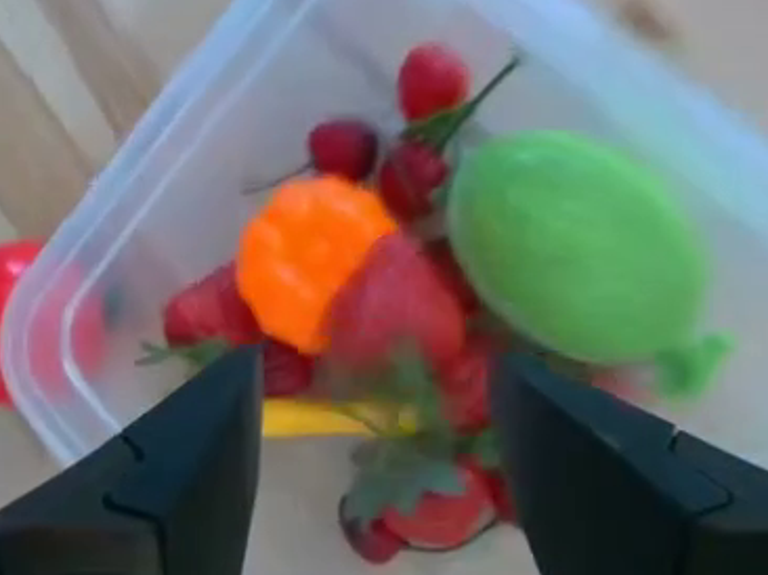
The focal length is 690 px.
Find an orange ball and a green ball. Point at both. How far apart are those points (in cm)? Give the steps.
Orange ball: at (299, 250), depth ≈ 19.6 cm
Green ball: at (571, 242), depth ≈ 16.5 cm
Offset across the image ≈ 6.7 cm
Depth offset = 19.6 - 16.5 = 3.1 cm
Distance = sqrt(offset across the image^2 + depth offset^2) = sqrt(6.7^2 + 3.1^2) = 7.4 cm
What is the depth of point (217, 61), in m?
0.176
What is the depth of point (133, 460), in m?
0.067
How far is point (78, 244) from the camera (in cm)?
18.5
